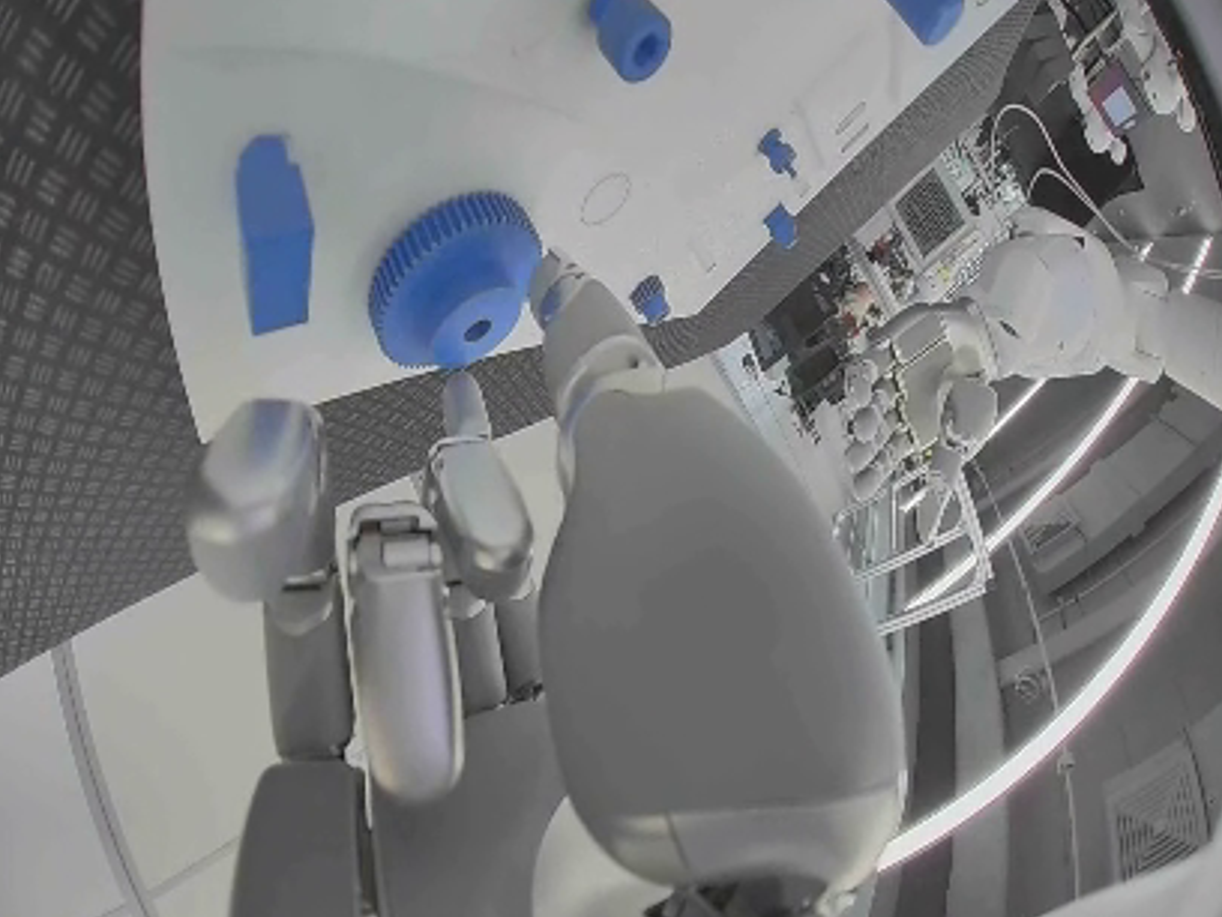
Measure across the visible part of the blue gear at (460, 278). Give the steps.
Physical size ≈ 5.5 cm
Edge pixels: (386, 353), (526, 213)
Apparent size = √((526 - 386)² + (353 - 213)²) = 198 px
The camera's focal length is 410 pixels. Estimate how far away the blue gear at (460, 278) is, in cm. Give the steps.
Depth = focal length · physical size / apparent size = 410 · 5.5 / 198 = 11.4 cm
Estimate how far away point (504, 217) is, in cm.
10.9
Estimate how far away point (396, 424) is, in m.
0.203
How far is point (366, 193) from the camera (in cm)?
8.3
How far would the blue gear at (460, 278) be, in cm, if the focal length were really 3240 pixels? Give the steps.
Depth = focal length · physical size / apparent size = 3240 · 5.5 / 198 = 90.0 cm
